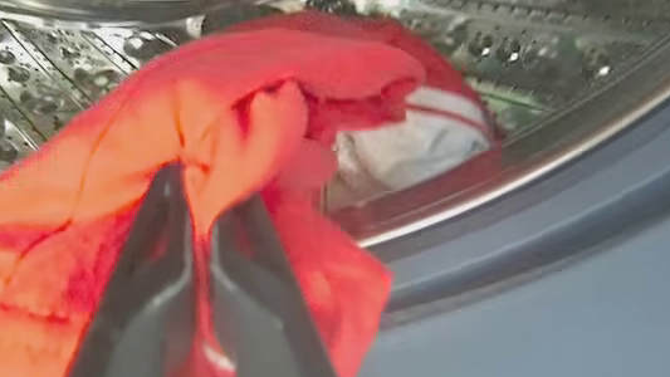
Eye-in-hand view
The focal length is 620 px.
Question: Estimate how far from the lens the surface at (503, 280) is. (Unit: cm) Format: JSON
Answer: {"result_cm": 23.2}

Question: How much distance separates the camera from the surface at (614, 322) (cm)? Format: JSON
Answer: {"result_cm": 20.6}

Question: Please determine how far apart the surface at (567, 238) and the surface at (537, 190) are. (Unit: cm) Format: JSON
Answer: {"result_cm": 2.4}

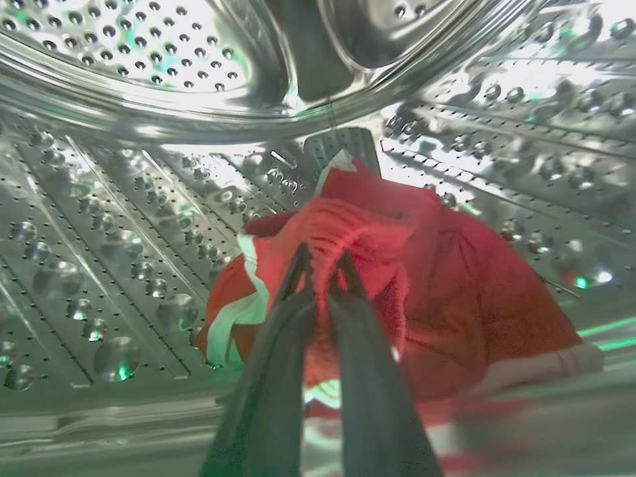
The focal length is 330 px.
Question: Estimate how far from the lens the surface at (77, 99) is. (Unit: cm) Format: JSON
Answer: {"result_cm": 26.4}

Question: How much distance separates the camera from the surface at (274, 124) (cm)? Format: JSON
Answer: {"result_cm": 31.3}

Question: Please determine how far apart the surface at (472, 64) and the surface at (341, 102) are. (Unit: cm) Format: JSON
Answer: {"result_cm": 12.0}

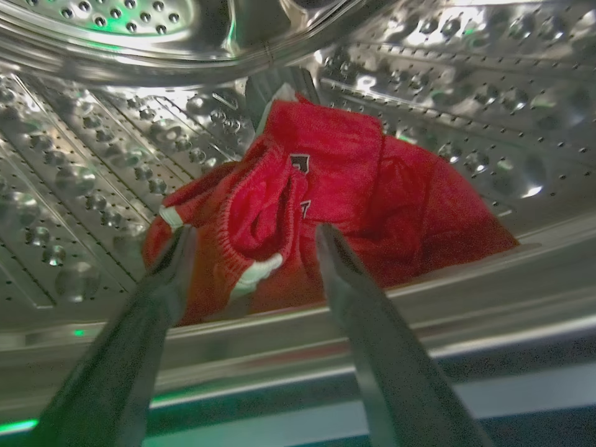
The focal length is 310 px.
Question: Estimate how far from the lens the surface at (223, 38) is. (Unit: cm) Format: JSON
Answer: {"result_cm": 28.6}

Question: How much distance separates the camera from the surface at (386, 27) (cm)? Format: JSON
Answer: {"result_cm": 28.5}

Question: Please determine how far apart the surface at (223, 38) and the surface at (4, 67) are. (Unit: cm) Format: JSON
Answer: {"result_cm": 18.6}

